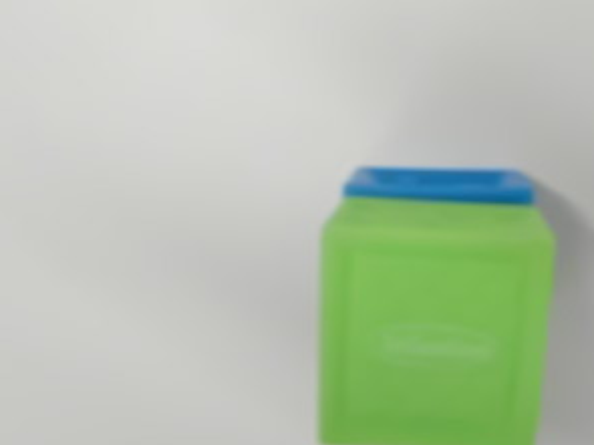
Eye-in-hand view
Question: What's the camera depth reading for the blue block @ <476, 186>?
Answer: 11.6 inches

